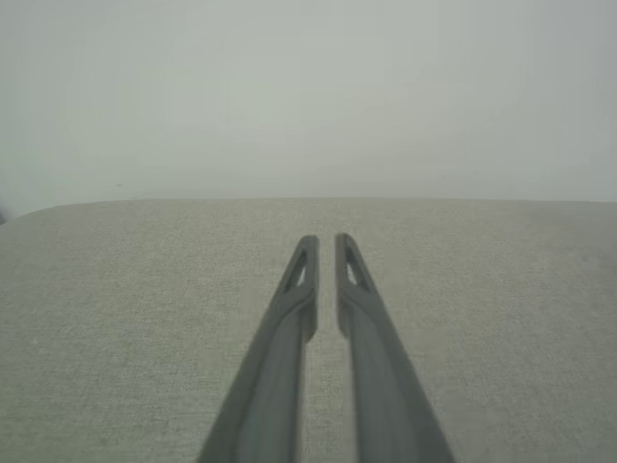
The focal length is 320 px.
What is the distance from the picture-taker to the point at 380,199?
1.514 ft

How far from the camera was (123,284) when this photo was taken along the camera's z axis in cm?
30.0

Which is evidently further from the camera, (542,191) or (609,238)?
(542,191)

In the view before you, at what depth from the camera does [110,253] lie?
345 mm

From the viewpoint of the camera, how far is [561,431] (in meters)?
0.180

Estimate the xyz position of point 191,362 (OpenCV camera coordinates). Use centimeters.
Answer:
(-8.1, 9.1, 23.0)

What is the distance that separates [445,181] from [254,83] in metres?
0.437

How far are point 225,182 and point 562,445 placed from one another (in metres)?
0.637

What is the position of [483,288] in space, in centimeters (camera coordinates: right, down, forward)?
(16.5, 5.4, 28.2)

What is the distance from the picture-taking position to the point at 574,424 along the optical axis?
18.3 cm

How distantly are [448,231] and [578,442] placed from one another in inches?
9.36

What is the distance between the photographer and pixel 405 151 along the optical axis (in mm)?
626

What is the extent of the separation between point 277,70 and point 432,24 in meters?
0.281

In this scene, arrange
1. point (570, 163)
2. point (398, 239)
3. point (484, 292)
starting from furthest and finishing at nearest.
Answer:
point (570, 163) > point (398, 239) > point (484, 292)

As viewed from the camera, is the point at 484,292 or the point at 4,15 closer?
the point at 484,292

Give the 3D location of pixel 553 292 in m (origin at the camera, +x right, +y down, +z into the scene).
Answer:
(0.234, 0.059, 0.276)

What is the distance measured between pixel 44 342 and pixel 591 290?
18.56 inches

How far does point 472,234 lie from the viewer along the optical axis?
14.43 inches

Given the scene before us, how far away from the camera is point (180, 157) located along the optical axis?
25.38 inches

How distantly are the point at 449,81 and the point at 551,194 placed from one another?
0.387 metres

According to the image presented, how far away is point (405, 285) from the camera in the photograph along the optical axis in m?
0.288

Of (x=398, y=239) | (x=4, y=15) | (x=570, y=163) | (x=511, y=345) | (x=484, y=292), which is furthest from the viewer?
(x=570, y=163)

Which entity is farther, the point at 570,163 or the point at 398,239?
the point at 570,163
